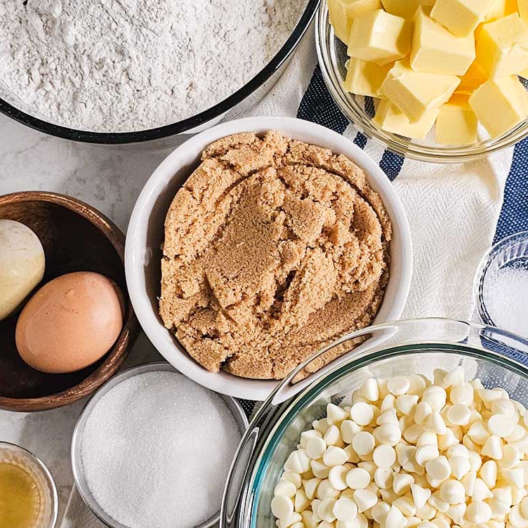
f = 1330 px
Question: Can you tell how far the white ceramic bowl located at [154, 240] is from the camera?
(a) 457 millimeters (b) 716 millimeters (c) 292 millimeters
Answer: (b) 716 millimeters

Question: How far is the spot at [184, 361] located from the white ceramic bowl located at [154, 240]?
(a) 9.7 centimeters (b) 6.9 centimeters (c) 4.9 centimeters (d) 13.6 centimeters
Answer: (b) 6.9 centimeters

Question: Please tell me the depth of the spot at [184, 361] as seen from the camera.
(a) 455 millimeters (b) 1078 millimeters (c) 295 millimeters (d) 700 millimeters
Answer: (d) 700 millimeters

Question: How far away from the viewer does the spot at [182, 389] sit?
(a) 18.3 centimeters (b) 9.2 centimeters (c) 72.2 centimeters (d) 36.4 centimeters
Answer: (c) 72.2 centimeters

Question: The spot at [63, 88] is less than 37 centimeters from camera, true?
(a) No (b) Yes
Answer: (a) No

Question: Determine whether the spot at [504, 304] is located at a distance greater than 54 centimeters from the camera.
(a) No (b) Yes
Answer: (b) Yes

